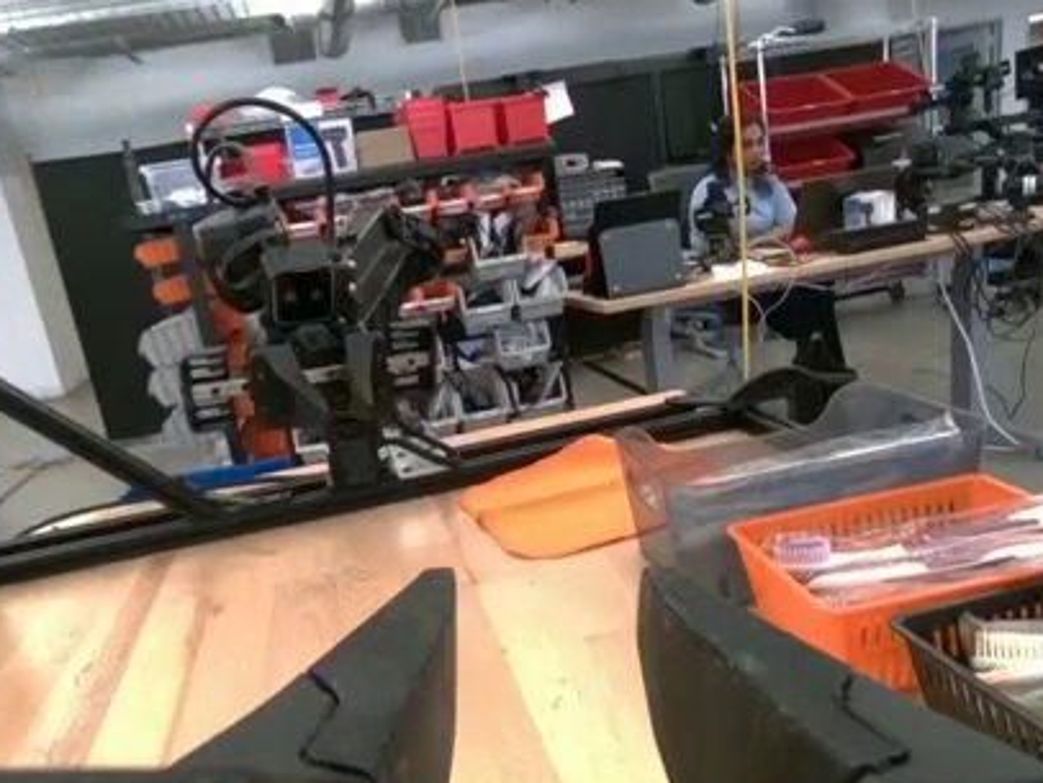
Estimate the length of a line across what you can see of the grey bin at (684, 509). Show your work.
Real size ≈ 20.2 cm
Edge pixels: (637, 525), (982, 456)
Size in pixels = √((982 - 637)² + (525 - 456)²) = 352 px
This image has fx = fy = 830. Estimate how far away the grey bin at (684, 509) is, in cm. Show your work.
Depth = focal length · real size / size in pixels = 830 · 20.2 / 352 = 47.6 cm
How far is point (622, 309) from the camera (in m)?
2.291
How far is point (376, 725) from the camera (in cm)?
6.4
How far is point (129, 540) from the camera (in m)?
0.743
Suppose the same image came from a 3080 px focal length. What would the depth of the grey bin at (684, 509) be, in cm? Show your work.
Depth = focal length · real size / size in pixels = 3080 · 20.2 / 352 = 176.8 cm
